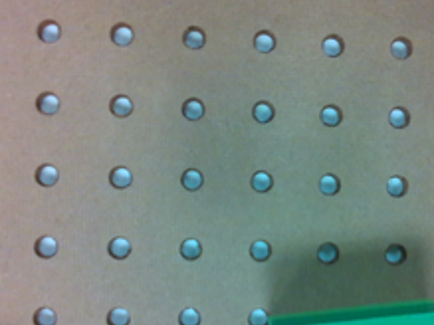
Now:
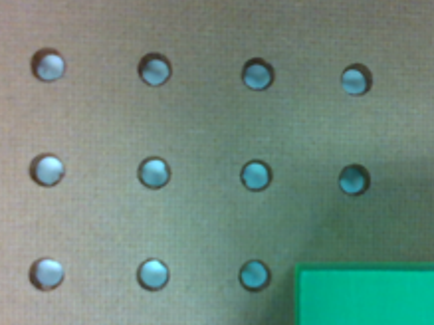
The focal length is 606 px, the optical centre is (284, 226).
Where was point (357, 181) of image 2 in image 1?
[331, 253]
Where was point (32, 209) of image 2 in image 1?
[109, 274]
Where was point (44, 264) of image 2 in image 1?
[116, 311]
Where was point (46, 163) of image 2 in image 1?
[119, 242]
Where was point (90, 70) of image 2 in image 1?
[148, 180]
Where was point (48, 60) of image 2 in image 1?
[120, 172]
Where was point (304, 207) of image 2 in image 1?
[293, 272]
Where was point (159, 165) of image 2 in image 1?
[194, 243]
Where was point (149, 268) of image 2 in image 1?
[187, 313]
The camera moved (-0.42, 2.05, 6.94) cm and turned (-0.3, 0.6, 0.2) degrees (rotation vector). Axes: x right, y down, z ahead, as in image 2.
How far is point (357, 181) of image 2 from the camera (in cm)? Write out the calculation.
In image 1: (331, 253)
Lens distortion: small
Without the rotation = (331, 253) rotated by (0.3, -0.6, -0.2) degrees = (325, 250)
Shift in y = 250 − 181 = 69 px
Pixels from centre = 250 − 226 = 24 px
Depth = (focal length × move down − pixels from centre × move ahead) ÷ shift = (606 × 2.05 − 24 × 6.94) ÷ 69 = (1242.3 − 166.56) ÷ 69 = 1075.74 ÷ 69 = 15.6 cm
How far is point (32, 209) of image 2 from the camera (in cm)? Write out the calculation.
In image 1: (109, 274)
Lens distortion: small
Without the rotation = (109, 274) rotated by (0.3, -0.6, -0.2) degrees = (102, 272)
Shift in x = 102 − 32 = 70 px
Pixels from centre = 102 − 284 = -182 px
Depth = (focal length × move right − pixels from centre × move ahead) ÷ shift = (606 × (-0.42) − (-182) × 6.94) ÷ 70 = (-254.52 − (-1263.08)) ÷ 70 = 1008.56 ÷ 70 = 14.4 cm
